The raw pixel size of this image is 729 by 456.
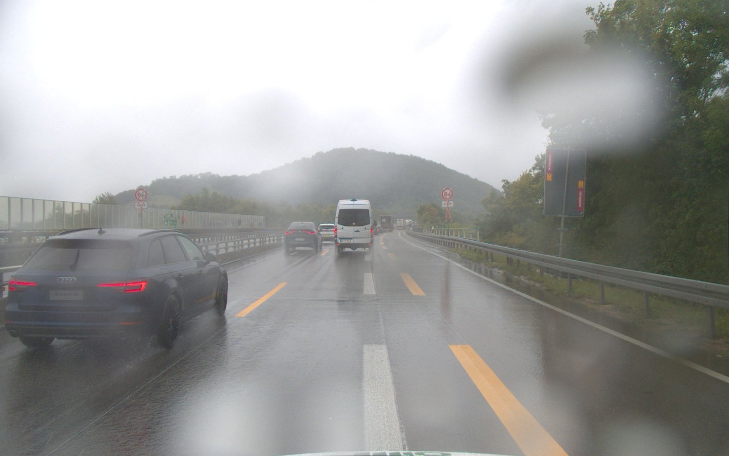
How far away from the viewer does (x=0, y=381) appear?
19.1 ft

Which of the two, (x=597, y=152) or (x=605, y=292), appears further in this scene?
(x=597, y=152)

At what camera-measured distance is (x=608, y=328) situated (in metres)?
9.61

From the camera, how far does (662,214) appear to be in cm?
1864

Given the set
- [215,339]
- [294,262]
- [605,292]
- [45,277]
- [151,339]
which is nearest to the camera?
[45,277]

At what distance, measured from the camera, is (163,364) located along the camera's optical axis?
263 inches

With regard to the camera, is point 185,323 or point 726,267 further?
point 726,267

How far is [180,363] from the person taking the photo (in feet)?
20.9

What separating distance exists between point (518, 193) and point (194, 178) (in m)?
24.0

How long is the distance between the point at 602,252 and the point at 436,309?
17618mm

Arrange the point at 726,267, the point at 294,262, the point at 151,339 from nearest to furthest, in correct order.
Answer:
the point at 151,339 → the point at 726,267 → the point at 294,262

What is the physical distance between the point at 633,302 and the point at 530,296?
255 centimetres

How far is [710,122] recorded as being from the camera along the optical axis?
51.0 ft

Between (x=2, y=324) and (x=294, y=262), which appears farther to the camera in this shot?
(x=294, y=262)

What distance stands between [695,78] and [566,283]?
7189 millimetres

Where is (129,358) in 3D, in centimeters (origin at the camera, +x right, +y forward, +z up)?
(-245, 623, -130)

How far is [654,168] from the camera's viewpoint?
59.3ft

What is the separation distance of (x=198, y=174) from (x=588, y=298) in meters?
28.4

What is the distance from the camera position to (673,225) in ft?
59.5

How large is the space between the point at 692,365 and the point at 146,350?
6080mm

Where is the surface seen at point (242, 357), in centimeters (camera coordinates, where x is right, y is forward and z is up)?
(-149, 714, -148)

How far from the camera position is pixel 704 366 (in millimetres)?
6973

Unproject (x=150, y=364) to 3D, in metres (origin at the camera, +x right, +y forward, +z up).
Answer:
(-2.26, 6.29, -1.37)
